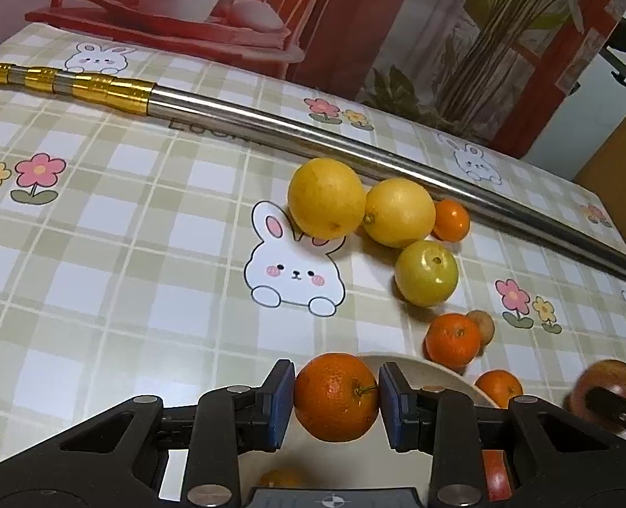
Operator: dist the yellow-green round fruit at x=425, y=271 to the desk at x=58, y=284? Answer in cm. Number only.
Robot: 23.1
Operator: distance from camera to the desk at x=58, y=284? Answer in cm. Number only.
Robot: 21.1
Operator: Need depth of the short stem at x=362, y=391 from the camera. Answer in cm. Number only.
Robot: 13.1
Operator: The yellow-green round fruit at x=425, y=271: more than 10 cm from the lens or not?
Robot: Yes
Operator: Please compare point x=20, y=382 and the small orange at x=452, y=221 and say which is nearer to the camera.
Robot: point x=20, y=382
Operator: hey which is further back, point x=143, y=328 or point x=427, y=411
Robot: point x=143, y=328
